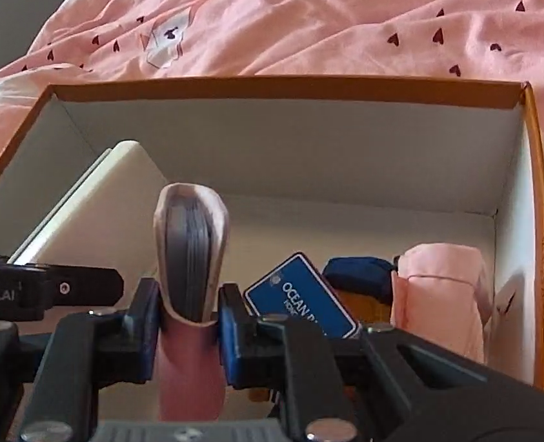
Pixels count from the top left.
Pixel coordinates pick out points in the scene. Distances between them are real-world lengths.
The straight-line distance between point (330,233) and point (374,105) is 103 millimetres.
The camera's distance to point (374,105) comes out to 247 millimetres.
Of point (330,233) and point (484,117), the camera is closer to point (484,117).
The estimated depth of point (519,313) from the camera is 194 millimetres.
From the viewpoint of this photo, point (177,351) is 124 millimetres away.
